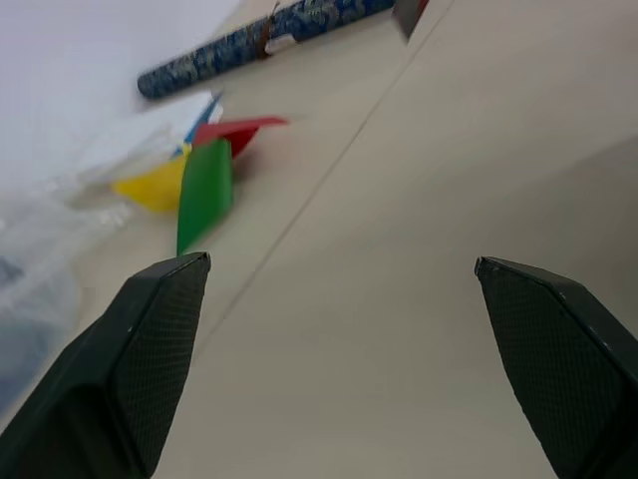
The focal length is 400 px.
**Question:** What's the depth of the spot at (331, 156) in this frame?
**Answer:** 32.7 cm

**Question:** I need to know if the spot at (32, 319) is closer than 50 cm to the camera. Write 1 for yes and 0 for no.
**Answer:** 1

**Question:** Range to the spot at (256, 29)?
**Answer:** 48.5 cm

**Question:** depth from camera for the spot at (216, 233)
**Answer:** 35.4 cm

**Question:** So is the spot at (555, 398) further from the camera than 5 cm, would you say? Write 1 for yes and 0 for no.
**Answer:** 1

